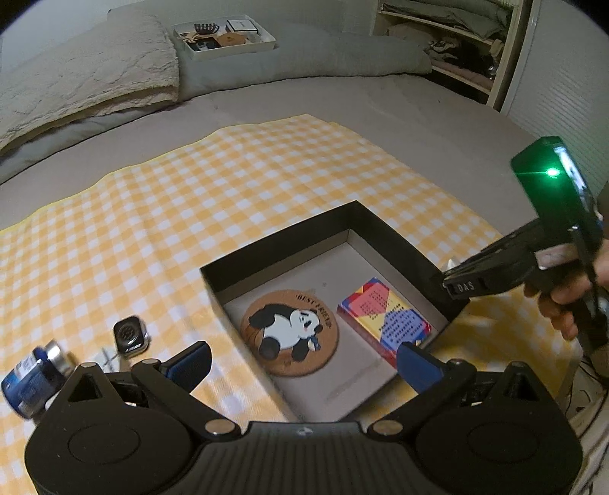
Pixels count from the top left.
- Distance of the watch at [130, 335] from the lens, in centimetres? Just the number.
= 26.1
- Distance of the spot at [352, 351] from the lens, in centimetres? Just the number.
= 28.1
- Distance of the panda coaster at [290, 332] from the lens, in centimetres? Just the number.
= 28.1
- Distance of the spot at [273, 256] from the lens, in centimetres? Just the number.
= 30.4
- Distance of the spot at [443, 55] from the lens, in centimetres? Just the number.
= 106.6
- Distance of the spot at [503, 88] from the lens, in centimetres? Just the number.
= 87.1
